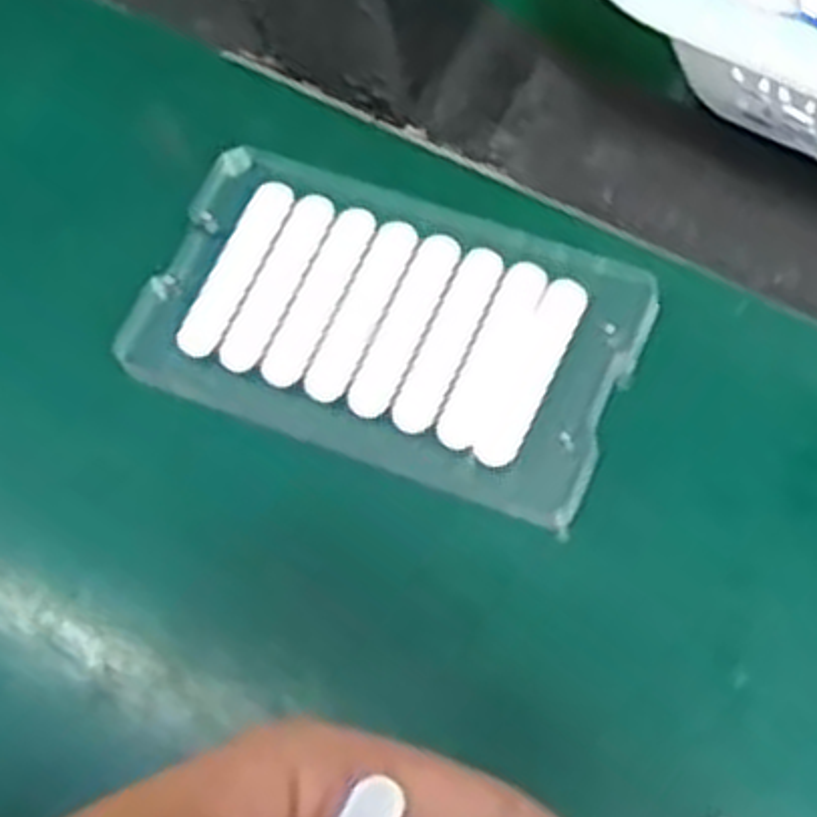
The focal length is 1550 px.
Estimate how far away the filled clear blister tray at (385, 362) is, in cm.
39.0
